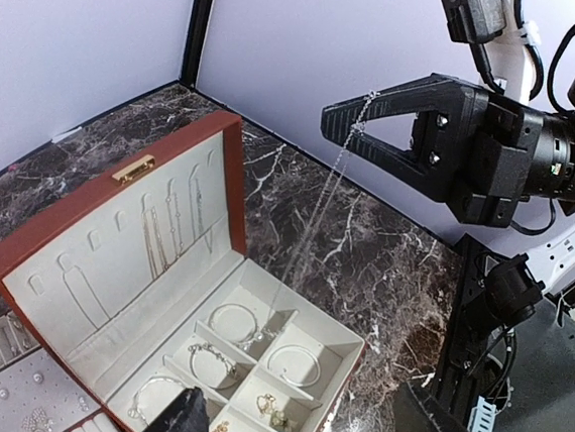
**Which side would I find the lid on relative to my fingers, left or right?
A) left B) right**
A

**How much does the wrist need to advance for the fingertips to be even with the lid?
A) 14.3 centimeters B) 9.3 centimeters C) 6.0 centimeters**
A

